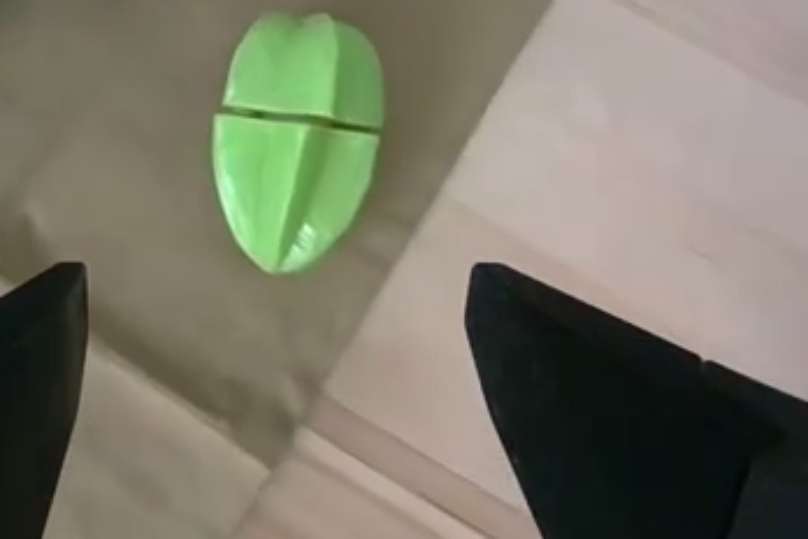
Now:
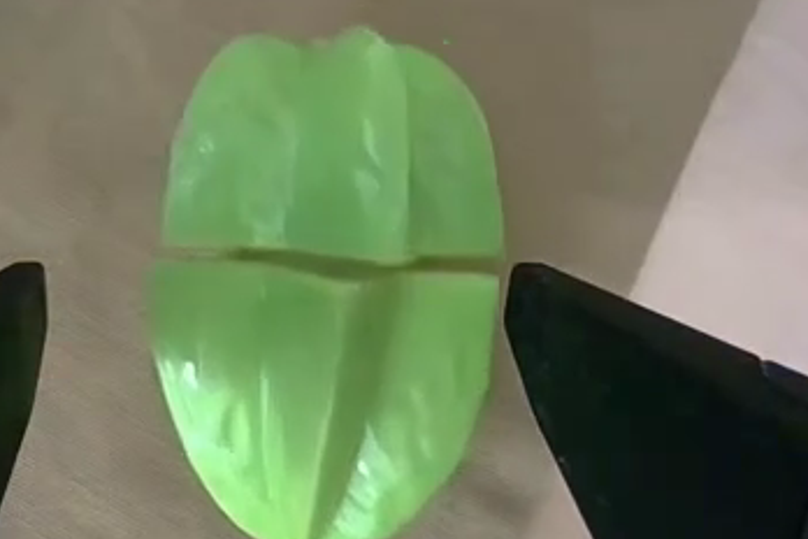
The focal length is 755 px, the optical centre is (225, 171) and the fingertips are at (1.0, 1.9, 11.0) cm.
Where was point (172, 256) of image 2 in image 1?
[222, 115]
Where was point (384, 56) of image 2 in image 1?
[330, 29]
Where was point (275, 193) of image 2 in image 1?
[274, 87]
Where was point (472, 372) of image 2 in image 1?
[360, 182]
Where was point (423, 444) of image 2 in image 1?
[333, 215]
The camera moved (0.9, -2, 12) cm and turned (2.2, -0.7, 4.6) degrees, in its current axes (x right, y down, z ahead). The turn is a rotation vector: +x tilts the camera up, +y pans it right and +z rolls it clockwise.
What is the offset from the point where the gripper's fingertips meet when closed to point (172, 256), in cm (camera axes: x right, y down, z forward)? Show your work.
In image 1: (222, 115)
Lens distortion: small
With the camera's turn undone = (222, 115) rotated by (-2.2, 0.7, -4.6) degrees = (228, 144)
Shift in y = 144 - 256 = -112 px
Pixels from centre = 144 - 171 = -27 px
Depth = (focal length * move down - pixels from centre * move ahead) / shift = (755 * (-2) - (-27) * 12) / (-112) = (-1510 - (-324)) / (-112) = -1186 / (-112) = 10.6 cm
Right of the camera = (x - centre x) * depth / focal length = (172 - 225) * 10.6 / 755 = -0.7 cm
Down from the camera = (y - centre y) * depth / focal length = (256 - 171) * 10.6 / 755 = 1.2 cm
Offset = (right, down, depth) - fingertips = (-0.7, 1.2, 10.6) - (1.0, 1.9, 11.0) = (-1.7, -0.7, -0.4) cm
Is that point where the fingertips would close? yes
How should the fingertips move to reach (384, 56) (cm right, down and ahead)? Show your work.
In image 1: (330, 29)
Lens distortion: small
With the camera's turn undone = (330, 29) rotated by (-2.2, 0.7, -4.6) degrees = (328, 50)
Shift in x = 328 - 384 = -56 px
Pixels from centre = 328 - 225 = 103 px
Depth = (focal length * move right - pixels from centre * move ahead) / shift = (755 * 0.9 - 103 * 12) / (-56) = (679.5 - 1236) / (-56) = -556.5 / (-56) = 9.9 cm
Right of the camera = (x - centre x) * depth / focal length = (384 - 225) * 9.9 / 755 = 2.1 cm
Down from the camera = (y - centre y) * depth / focal length = (56 - 171) * 9.9 / 755 = -1.5 cm
Offset = (right, down, depth) - fingertips = (2.1, -1.5, 9.9) - (1.0, 1.9, 11.0) = (1.1, -3.4, -1.1) cm
Is that point where the fingertips would close? no
